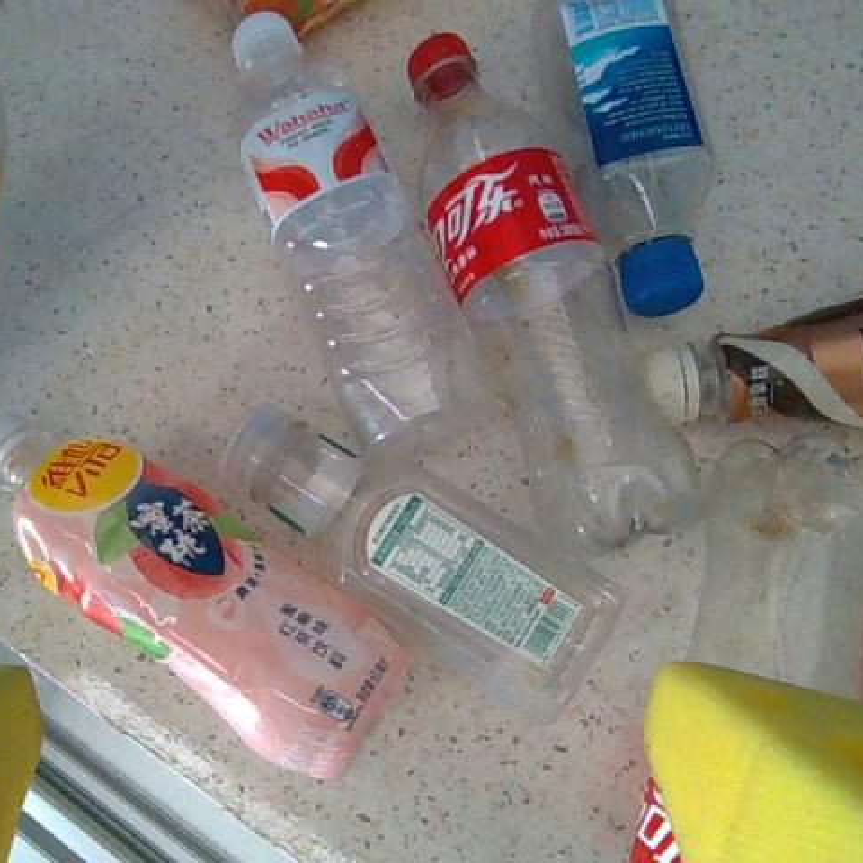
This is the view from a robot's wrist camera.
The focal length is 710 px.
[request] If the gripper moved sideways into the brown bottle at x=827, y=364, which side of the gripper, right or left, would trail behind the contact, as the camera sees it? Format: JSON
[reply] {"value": "left"}
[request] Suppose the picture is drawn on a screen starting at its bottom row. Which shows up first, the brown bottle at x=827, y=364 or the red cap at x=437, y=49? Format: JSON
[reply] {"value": "the brown bottle"}
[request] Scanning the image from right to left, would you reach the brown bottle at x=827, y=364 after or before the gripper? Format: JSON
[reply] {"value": "before"}
